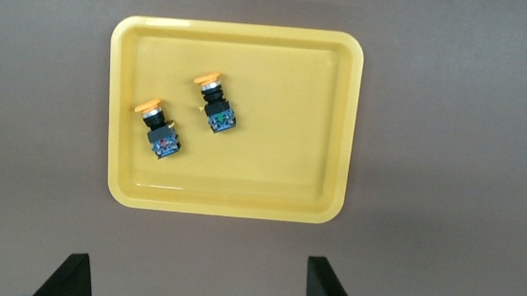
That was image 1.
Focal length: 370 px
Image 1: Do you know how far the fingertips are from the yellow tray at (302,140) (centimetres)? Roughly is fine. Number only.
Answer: 39
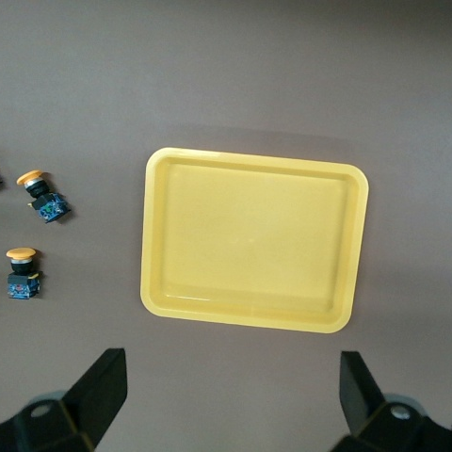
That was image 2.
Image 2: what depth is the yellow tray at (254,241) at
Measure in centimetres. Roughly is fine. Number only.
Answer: 59
